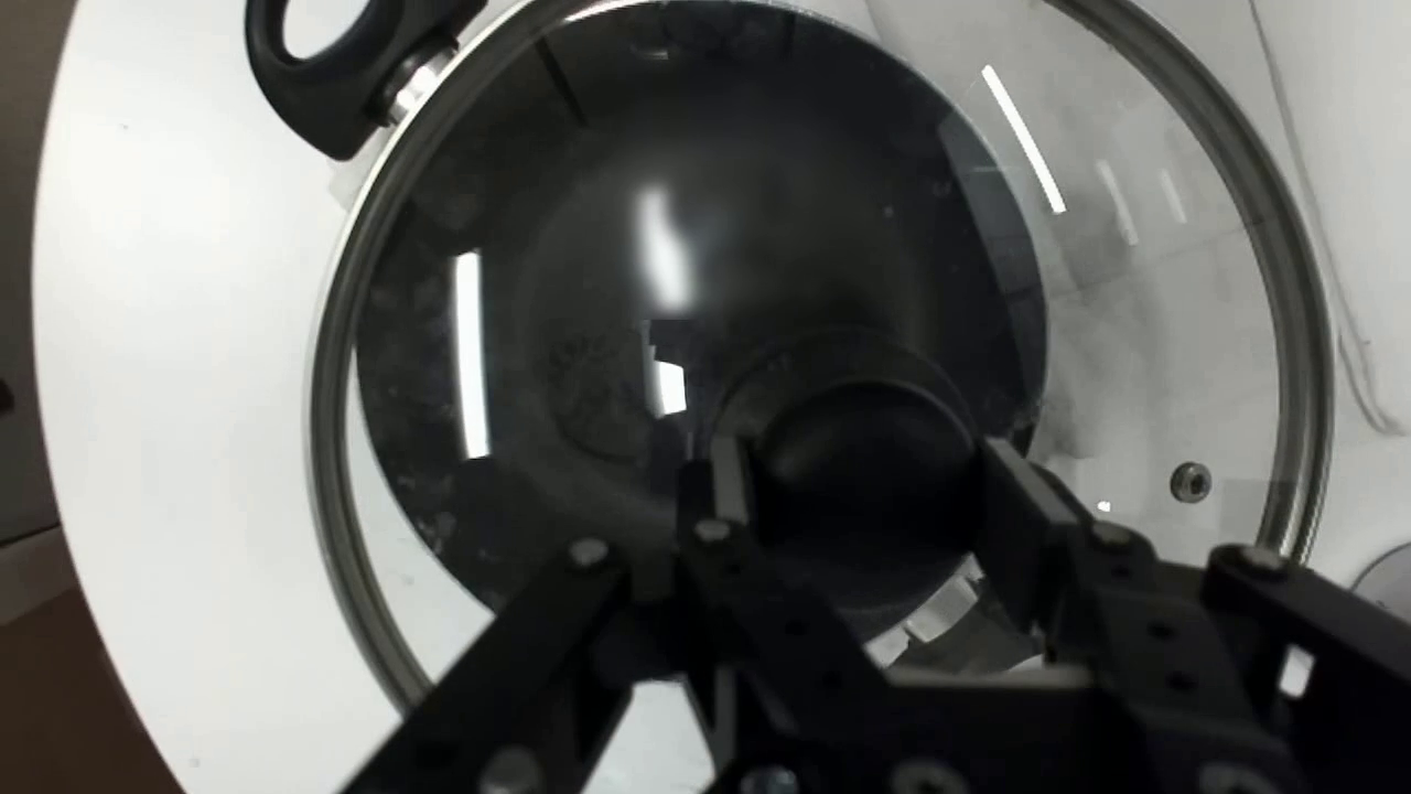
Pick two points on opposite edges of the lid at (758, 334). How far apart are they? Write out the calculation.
Physical span ≈ 25.2 cm
Opposite edges: (317, 360), (1321, 303)
Span in pixels = √((1321 - 317)² + (360 - 303)²) = 1006 px
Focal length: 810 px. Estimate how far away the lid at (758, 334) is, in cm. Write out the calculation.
Distance from the camera = focal length × physical span / span in pixels = 810 × 25.2 / 1006 = 20.3 cm
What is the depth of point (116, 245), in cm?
39.4
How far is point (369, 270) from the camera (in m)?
0.205
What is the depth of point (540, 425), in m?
0.211
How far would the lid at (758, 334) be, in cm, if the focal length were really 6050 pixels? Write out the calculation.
Distance from the camera = focal length × physical span / span in pixels = 6050 × 25.2 / 1006 = 151.6 cm
